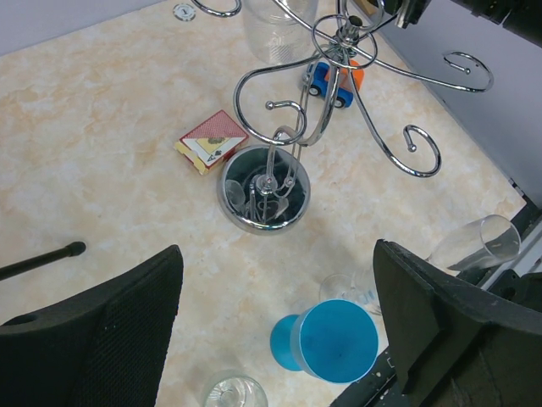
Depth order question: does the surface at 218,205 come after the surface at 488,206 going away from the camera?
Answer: Nope
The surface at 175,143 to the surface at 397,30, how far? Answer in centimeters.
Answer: 57.4
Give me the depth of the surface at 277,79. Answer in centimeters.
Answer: 66.7
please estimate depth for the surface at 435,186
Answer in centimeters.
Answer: 66.0
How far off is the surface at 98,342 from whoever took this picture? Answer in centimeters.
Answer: 8.0
